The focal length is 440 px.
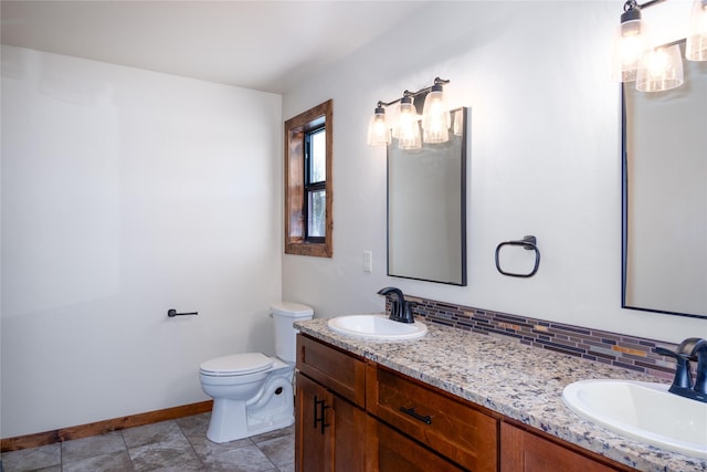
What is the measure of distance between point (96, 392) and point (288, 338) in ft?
4.17

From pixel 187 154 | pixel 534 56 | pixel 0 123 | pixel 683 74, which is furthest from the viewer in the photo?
pixel 187 154

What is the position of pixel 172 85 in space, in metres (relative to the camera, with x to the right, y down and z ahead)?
(-1.28, -1.06, 3.09)

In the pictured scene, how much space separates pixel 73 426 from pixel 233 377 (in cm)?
110

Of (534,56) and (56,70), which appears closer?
(534,56)

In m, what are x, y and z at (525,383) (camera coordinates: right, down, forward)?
(0.47, 0.40, 1.19)

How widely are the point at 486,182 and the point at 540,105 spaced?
0.35 m

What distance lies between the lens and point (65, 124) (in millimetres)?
2748

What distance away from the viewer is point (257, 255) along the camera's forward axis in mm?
3438

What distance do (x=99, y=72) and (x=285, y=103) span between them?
4.17ft

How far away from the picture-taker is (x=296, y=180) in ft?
11.2

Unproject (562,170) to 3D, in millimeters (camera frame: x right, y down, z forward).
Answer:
(716, -223, 1494)

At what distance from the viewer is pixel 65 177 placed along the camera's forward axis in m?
2.75

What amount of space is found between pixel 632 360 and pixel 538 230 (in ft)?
1.67

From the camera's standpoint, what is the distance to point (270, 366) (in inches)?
111

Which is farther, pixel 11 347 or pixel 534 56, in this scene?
pixel 11 347

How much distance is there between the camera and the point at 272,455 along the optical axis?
2.54 meters

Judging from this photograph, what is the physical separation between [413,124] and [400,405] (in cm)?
125

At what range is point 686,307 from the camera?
118 centimetres

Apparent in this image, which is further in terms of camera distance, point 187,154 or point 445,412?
point 187,154

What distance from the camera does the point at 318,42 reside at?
2.51 meters

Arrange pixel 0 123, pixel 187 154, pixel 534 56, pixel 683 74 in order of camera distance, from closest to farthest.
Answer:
pixel 683 74 → pixel 534 56 → pixel 0 123 → pixel 187 154

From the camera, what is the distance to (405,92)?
206 centimetres
